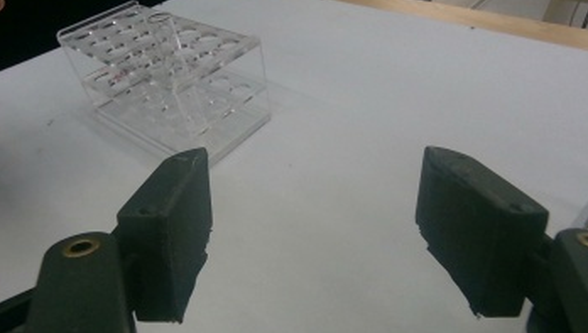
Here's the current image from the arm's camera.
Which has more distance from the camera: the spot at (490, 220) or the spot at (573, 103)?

I think the spot at (573, 103).

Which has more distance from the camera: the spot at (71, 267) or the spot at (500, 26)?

I think the spot at (500, 26).

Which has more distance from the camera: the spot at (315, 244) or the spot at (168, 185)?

I think the spot at (315, 244).

